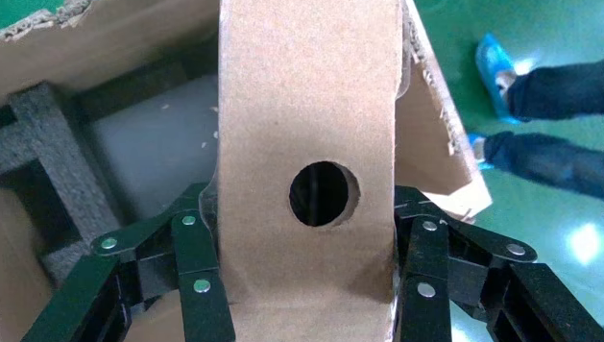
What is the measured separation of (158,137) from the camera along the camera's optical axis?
0.542 meters

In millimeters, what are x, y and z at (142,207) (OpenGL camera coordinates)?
(-214, -48, -547)

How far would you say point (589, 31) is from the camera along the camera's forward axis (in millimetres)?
1477

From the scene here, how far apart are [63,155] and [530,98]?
1.278 metres

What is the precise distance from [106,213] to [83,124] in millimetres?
144

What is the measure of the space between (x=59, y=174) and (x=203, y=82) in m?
0.219

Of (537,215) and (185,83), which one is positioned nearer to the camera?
(185,83)

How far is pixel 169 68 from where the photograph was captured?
1.754 feet

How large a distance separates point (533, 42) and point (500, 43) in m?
0.128

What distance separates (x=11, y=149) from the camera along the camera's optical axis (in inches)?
15.61

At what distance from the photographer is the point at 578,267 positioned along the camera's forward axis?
158.0cm

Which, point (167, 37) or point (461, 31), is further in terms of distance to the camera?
point (461, 31)

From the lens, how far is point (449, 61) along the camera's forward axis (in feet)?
4.398

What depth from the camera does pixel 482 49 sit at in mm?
1346

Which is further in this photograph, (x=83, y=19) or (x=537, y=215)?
(x=537, y=215)

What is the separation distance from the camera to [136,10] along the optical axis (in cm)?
32.7

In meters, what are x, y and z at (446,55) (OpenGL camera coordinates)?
(0.452, 0.364, -1.334)

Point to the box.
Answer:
[305, 116]
